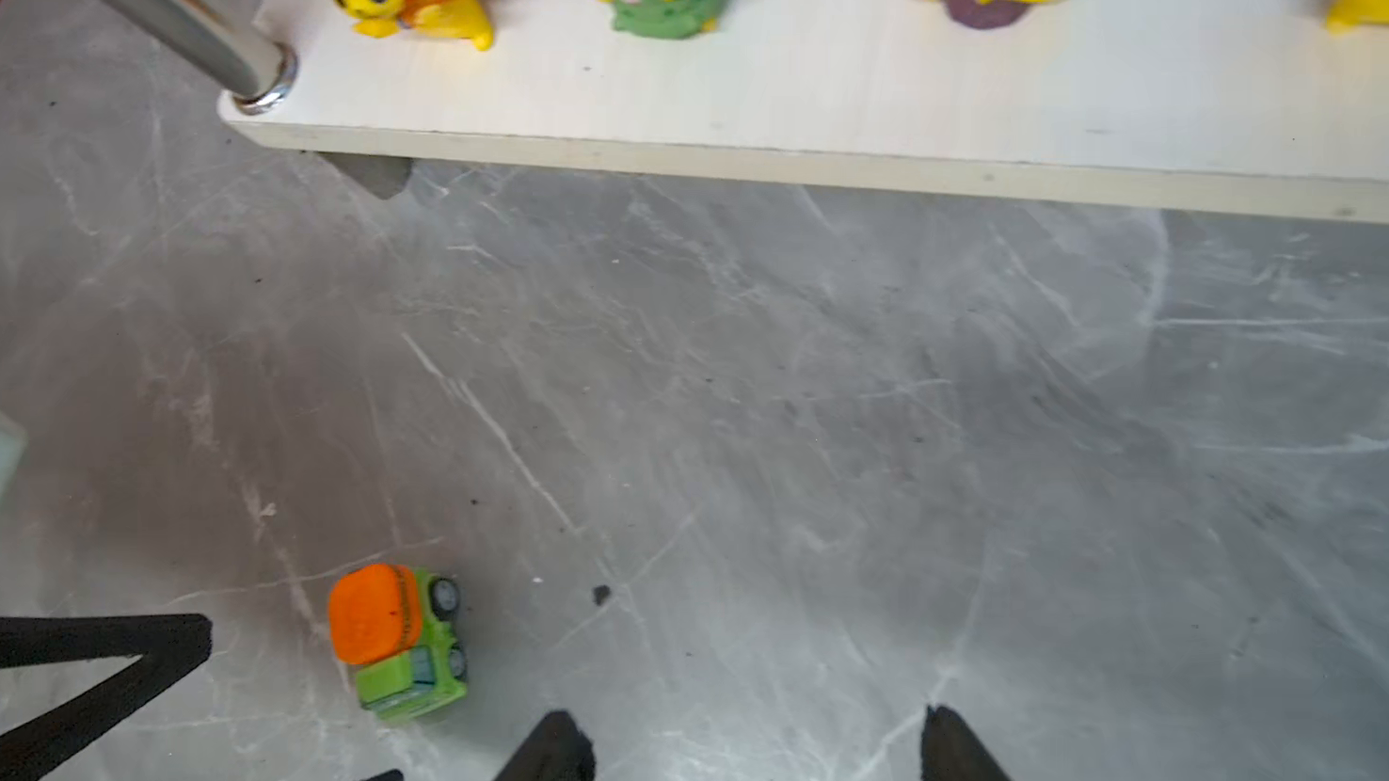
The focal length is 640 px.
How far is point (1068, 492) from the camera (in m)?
0.203
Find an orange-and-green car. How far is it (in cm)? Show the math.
Position in the image: (396, 604)
Endpoints: (390, 564), (404, 720)
Apparent size = √((404 - 390)² + (720 - 564)²) = 157 px
Actual size ≈ 5.1 cm
Distance = focal length · actual size / apparent size = 640 · 5.1 / 157 = 20.8 cm
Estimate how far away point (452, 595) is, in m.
0.242
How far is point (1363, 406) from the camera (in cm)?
18.9
